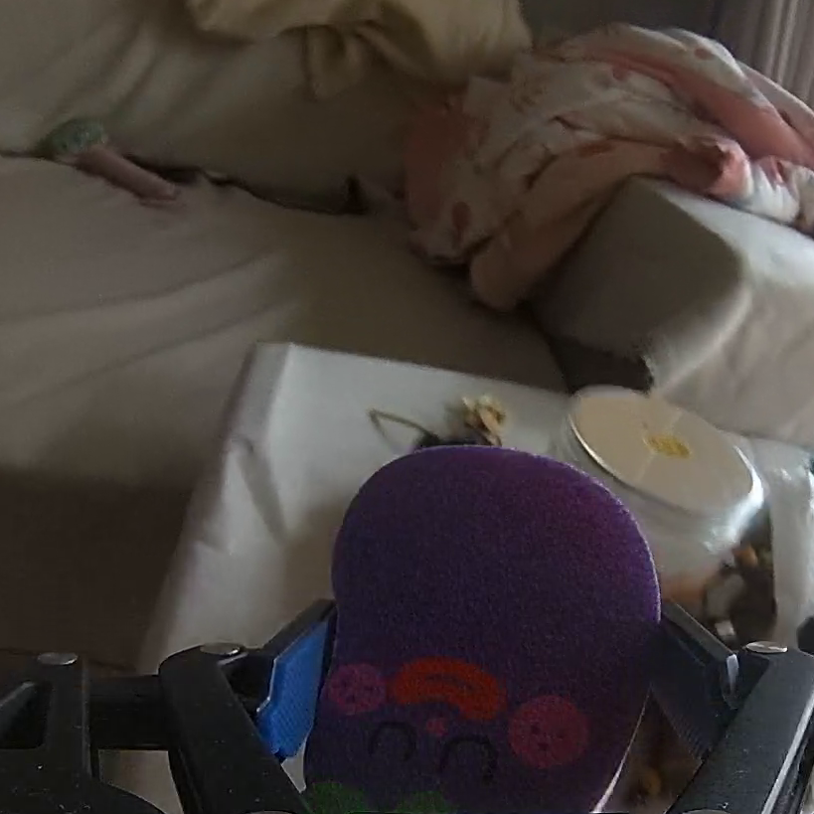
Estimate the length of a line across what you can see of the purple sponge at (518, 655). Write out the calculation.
Real size: about 5.4 cm
Edges: (329, 628), (651, 675)
Apparent size = sqrt((651 - 329)^2 + (675 - 628)^2) = 325 px
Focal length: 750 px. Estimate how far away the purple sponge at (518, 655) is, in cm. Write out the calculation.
Depth = focal length * real size / apparent size = 750 * 5.4 / 325 = 12.5 cm
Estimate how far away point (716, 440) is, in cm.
26.6
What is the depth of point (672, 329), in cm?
46.0
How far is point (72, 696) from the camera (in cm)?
7.7
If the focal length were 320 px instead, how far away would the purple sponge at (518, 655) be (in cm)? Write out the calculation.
Depth = focal length * real size / apparent size = 320 * 5.4 / 325 = 5.3 cm
